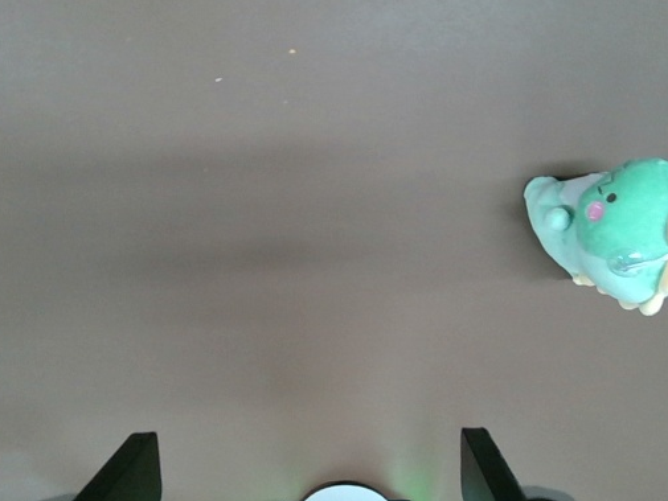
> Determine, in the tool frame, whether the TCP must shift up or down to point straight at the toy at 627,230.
Up
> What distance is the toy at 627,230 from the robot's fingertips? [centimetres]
Around 35.3 cm
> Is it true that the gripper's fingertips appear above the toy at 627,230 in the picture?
No
